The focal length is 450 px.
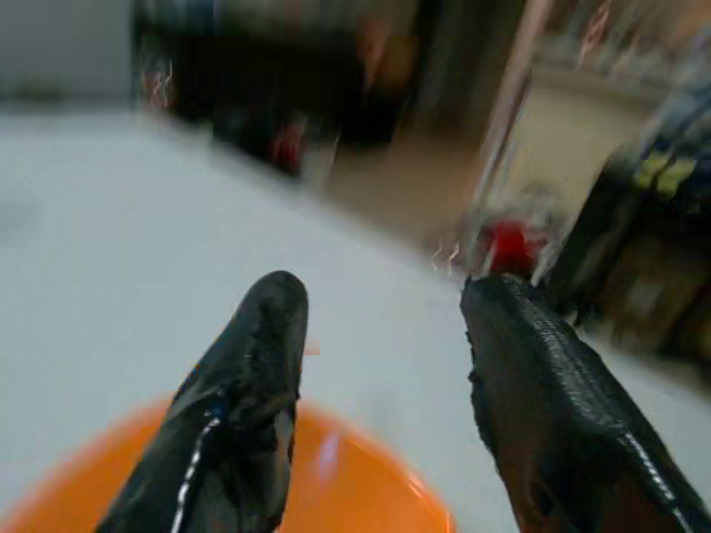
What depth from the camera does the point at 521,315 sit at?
74mm

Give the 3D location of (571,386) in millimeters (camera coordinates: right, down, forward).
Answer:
(29, 17, 61)

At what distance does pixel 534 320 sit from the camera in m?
0.072

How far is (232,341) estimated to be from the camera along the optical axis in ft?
0.226

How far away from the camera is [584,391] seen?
0.197 ft

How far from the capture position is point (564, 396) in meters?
0.060

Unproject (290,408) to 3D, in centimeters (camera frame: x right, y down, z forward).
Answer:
(-1.1, 2.4, 7.4)

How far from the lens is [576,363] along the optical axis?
6.4cm

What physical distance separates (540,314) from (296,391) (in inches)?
1.71

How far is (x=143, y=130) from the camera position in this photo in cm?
89.3

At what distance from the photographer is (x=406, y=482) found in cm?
23.6

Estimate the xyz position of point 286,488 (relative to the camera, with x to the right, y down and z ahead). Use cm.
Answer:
(-1.2, 3.8, 7.6)

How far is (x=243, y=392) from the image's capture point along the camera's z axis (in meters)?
0.061
